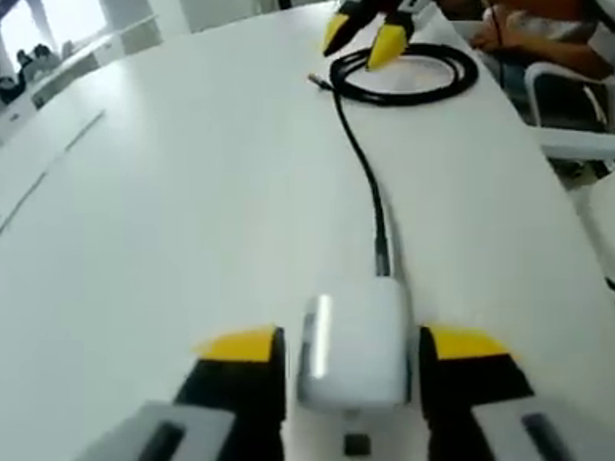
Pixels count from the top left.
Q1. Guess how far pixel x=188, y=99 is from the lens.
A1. It's about 40.3 centimeters away.

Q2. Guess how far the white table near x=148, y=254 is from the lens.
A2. It's about 21.7 centimeters away.

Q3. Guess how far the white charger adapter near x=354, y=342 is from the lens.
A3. It's about 10.5 centimeters away.

